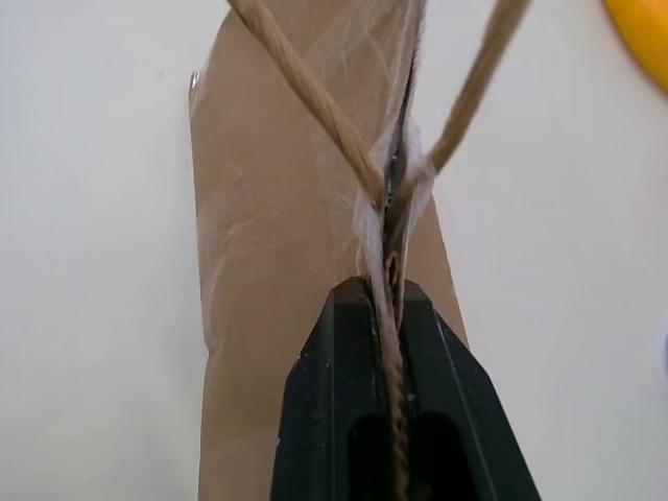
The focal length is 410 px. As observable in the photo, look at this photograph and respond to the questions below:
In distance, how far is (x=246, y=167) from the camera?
0.13m

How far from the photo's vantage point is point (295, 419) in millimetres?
61

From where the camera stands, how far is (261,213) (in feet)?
0.41

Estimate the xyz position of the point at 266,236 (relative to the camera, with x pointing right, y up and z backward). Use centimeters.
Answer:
(-1.8, 0.4, -12.2)

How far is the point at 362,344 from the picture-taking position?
0.07 metres

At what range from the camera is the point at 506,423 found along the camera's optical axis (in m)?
0.06

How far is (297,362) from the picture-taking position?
6.9 cm

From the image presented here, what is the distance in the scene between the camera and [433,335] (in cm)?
6.9

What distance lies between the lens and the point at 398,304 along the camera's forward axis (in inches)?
2.84

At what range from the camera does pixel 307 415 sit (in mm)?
60
